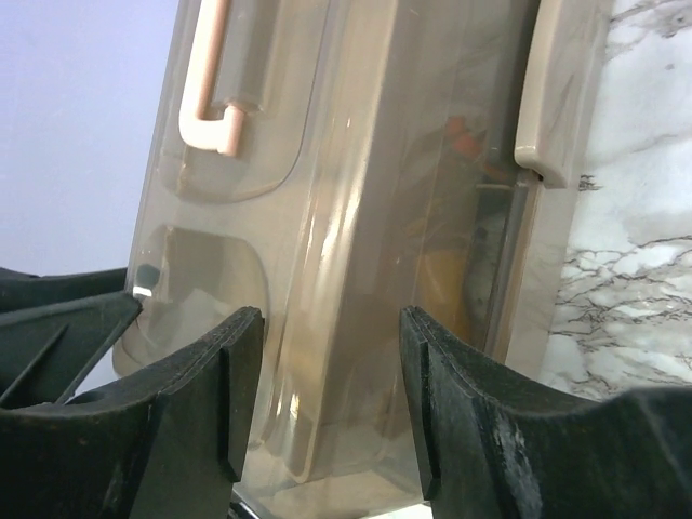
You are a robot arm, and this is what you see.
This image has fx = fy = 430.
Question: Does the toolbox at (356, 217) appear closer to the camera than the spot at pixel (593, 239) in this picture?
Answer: Yep

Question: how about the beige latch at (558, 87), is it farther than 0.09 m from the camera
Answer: Yep

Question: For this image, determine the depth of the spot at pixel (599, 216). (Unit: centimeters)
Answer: 27.8 cm

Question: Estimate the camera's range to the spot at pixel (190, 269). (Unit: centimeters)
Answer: 20.1 cm

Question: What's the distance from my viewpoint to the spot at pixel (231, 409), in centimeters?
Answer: 10.5 cm

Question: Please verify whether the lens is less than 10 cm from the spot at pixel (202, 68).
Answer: Nope

